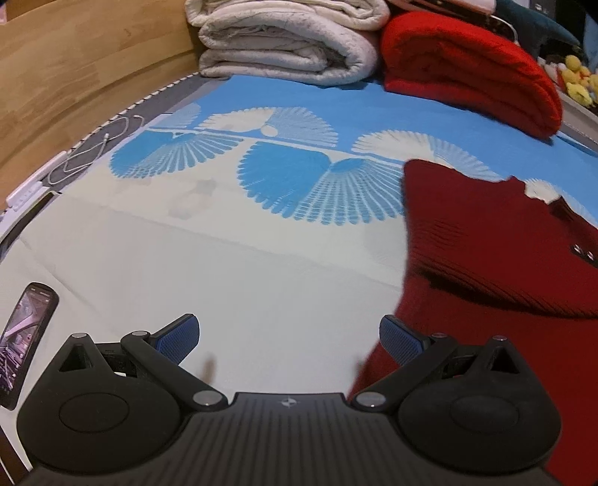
How far away does the surface at (151, 106) sit from the point where this was shot?
(a) 127.8 centimetres
(b) 28.7 centimetres
(c) 60.6 centimetres
Answer: (c)
The surface at (281, 199) — depth?
(a) 60.7 centimetres
(b) 17.1 centimetres
(c) 32.2 centimetres
(d) 114.5 centimetres
Answer: (c)
Can you tell me whether the surface at (487, 377) or the surface at (452, 255) is closer to the camera?
(a) the surface at (452, 255)
(b) the surface at (487, 377)
Answer: (b)
